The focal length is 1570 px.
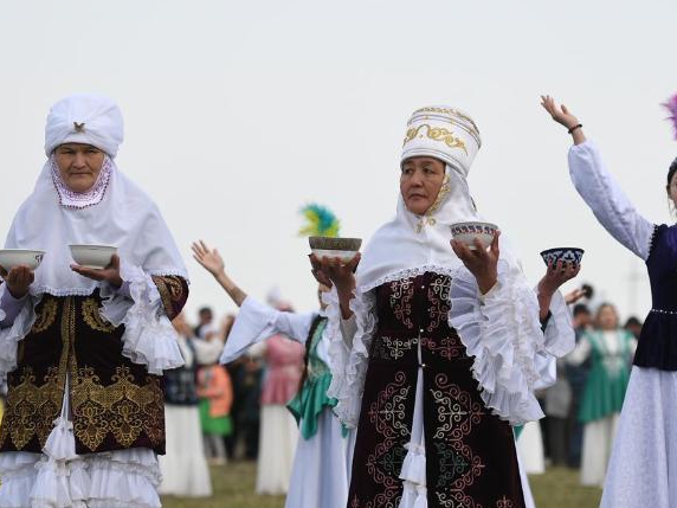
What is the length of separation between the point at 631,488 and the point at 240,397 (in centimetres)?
2124

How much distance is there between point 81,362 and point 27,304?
1.34 feet

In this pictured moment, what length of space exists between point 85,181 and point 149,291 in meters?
0.59

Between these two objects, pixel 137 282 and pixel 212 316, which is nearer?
pixel 137 282

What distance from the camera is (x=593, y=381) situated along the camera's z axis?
21.8 meters

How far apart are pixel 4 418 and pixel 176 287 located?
98cm

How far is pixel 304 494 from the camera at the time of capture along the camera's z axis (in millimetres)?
9281

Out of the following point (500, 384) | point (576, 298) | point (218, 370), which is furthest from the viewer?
point (218, 370)

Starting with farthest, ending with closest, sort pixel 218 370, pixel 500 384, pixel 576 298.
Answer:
1. pixel 218 370
2. pixel 576 298
3. pixel 500 384

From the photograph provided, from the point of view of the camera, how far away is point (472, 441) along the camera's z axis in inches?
259

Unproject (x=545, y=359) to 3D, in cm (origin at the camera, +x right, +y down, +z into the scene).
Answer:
(96, 49, 729)

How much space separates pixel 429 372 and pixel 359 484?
0.58 meters

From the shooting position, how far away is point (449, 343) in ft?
21.8

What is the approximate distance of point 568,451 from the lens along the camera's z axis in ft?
88.2

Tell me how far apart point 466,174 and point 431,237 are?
1.20ft

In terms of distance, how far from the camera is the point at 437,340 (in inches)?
262

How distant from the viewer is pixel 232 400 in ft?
95.5

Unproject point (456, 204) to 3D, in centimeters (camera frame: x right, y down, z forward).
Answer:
(51, -22, 687)

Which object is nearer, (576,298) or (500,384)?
(500,384)

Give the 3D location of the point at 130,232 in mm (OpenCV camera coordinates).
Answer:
(-936, -95, 7179)

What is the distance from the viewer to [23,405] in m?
7.05

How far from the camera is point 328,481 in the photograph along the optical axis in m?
9.29

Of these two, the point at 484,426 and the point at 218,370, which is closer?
the point at 484,426
